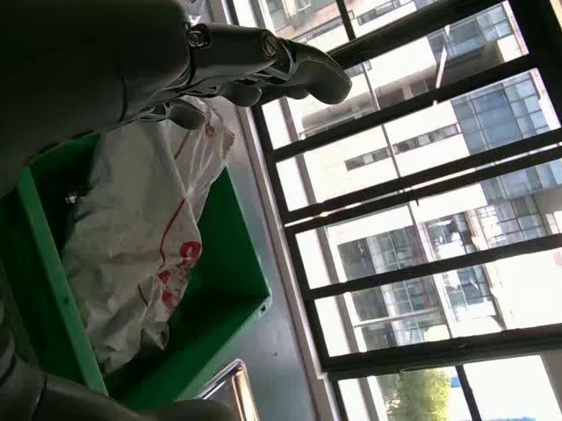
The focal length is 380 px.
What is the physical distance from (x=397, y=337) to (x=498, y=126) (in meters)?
1.57

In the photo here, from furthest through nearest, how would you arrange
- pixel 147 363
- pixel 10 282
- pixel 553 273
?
pixel 553 273 > pixel 147 363 > pixel 10 282

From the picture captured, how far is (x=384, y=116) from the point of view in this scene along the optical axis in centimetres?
285.5

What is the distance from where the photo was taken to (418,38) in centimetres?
279.2

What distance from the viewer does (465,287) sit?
2.62 metres

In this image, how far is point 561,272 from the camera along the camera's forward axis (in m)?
2.44

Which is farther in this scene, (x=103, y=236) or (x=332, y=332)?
(x=332, y=332)

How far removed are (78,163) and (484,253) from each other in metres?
2.71

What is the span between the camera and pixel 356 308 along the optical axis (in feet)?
9.38

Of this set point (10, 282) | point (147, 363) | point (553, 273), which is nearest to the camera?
point (10, 282)

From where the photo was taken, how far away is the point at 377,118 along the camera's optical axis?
9.423ft

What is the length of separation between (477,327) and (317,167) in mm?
1553

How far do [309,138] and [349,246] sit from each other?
0.90m

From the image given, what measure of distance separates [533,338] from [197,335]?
2654 millimetres

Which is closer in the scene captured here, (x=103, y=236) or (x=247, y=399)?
(x=103, y=236)

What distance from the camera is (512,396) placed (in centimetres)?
252.7

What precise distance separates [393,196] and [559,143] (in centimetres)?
101.0

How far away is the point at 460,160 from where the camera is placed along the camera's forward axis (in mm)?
2677

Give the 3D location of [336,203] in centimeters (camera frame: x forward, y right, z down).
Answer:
(294.4, 41.6, -5.6)

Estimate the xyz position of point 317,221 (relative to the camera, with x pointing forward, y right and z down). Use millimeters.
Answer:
(2977, 274, 85)

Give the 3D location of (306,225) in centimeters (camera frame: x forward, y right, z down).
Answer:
(300.4, 18.8, 12.0)

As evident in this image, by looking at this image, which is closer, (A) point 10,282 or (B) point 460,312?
(A) point 10,282

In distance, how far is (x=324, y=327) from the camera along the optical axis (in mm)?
2925
